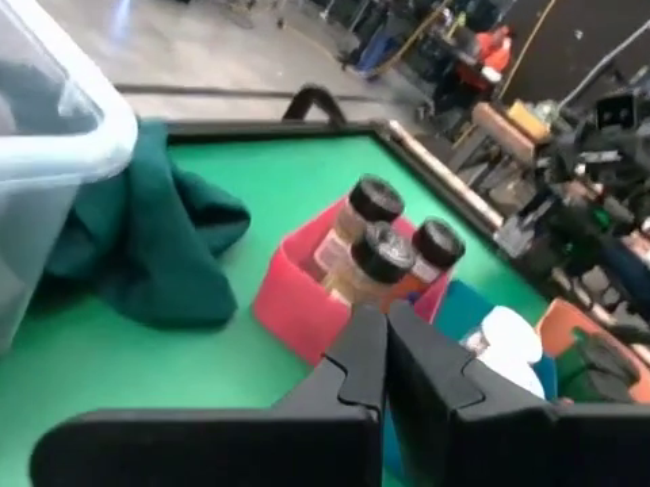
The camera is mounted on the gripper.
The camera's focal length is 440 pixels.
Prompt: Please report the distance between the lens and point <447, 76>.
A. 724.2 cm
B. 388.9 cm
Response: B

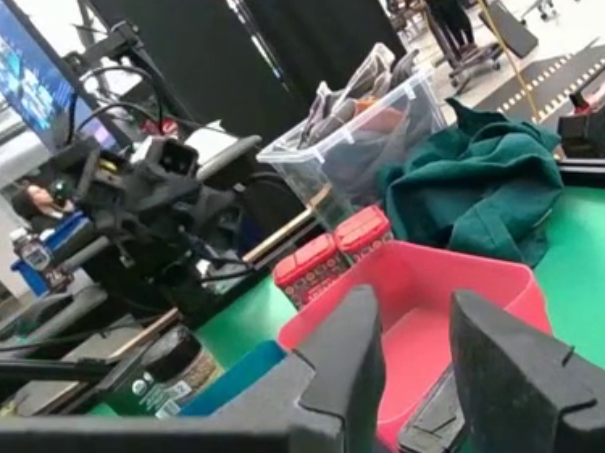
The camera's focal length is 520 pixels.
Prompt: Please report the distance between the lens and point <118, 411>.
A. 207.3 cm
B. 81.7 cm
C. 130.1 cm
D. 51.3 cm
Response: D

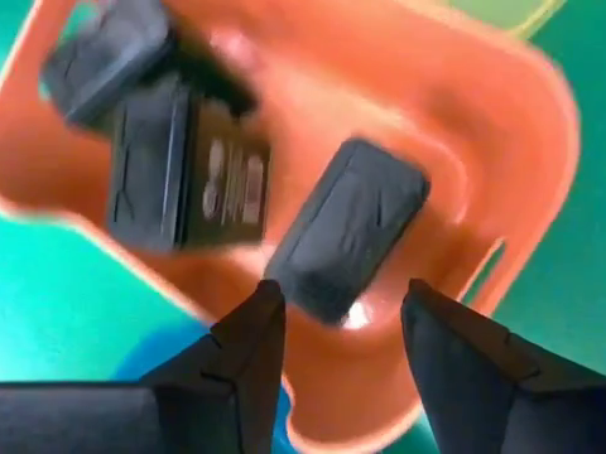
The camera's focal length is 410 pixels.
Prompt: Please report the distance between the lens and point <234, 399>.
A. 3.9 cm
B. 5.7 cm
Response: B

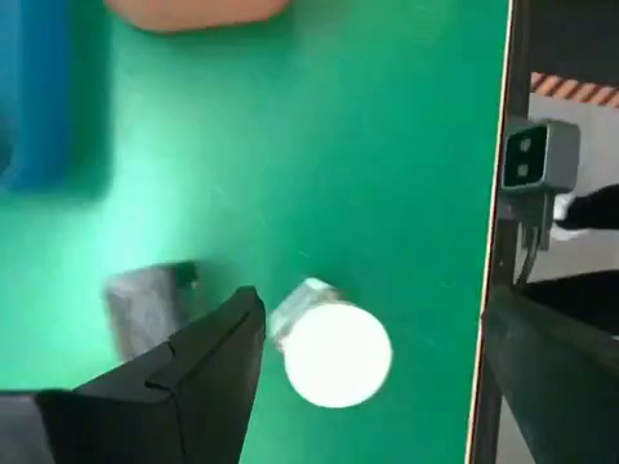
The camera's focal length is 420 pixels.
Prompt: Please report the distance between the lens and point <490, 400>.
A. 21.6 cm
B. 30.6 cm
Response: B

